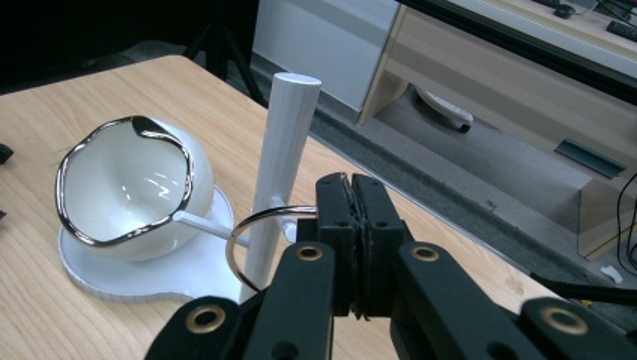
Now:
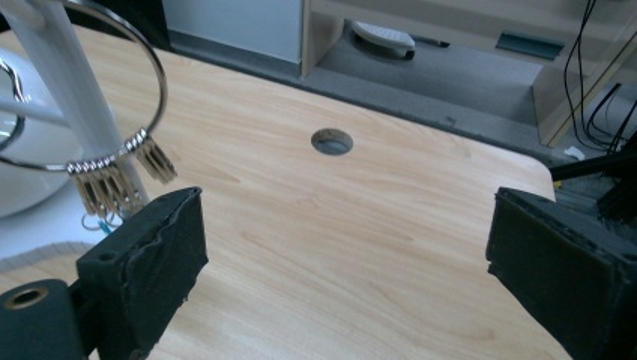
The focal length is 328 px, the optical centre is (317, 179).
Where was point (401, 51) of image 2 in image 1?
[458, 123]
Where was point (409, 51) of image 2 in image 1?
[465, 125]
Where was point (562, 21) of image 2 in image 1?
[628, 146]
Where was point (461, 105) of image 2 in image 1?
[505, 192]
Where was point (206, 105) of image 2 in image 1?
[298, 178]
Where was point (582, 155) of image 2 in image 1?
[619, 278]
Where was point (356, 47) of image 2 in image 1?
[415, 107]
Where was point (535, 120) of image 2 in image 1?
[577, 227]
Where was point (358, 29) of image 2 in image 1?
[422, 93]
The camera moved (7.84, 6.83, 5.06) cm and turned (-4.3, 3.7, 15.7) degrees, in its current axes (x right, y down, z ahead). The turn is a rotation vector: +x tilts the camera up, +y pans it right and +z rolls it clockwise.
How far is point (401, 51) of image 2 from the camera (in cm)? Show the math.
Match in image 1: (458, 123)
Lens distortion: small
Without the rotation = (458, 123) rotated by (4.3, -3.7, -15.7) degrees = (413, 66)
Parallax in y = 66 - 51 = 15 px
Pixels from centre = 66 - 179 = -113 px
Depth = (focal length * move down - pixels from centre * move ahead) / parallax = (328 * 6.83 - (-113) * 5.06) / 15 = (2240.24 - (-571.78)) / 15 = 2812.02 / 15 = 187.5 cm
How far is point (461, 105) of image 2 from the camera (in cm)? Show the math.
Match in image 1: (505, 192)
Lens distortion: small
Without the rotation = (505, 192) rotated by (4.3, -3.7, -15.7) degrees = (472, 121)
Parallax in y = 121 - 105 = 16 px
Pixels from centre = 121 - 179 = -58 px
Depth = (focal length * move down - pixels from centre * move ahead) / parallax = (328 * 6.83 - (-58) * 5.06) / 16 = (2240.24 - (-293.48)) / 16 = 2533.72 / 16 = 158.4 cm
